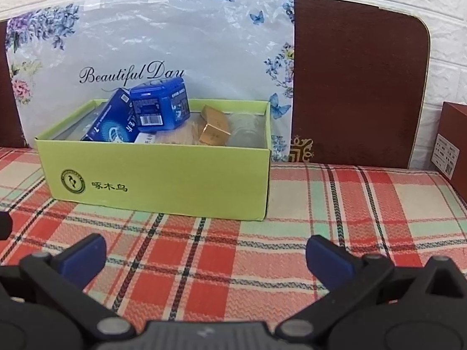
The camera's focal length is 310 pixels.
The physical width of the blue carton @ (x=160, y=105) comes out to 6.8 centimeters.
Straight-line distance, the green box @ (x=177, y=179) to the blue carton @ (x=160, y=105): 9.4 centimeters.
